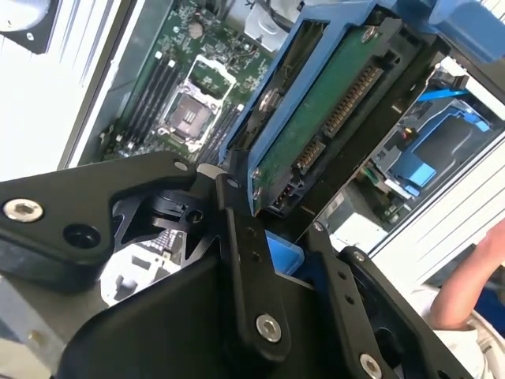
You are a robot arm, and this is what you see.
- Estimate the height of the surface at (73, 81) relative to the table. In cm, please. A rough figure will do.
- About 0 centimeters.
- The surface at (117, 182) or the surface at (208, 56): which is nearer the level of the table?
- The surface at (208, 56).
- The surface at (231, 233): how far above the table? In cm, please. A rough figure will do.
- About 46 centimeters.
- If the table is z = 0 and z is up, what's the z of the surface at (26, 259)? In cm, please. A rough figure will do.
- About 48 centimeters.
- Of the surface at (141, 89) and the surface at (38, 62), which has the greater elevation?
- The surface at (141, 89).
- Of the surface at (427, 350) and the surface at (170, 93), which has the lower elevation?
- The surface at (170, 93).
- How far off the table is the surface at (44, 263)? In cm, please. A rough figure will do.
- About 48 centimeters.
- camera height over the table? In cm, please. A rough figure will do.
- About 53 centimeters.
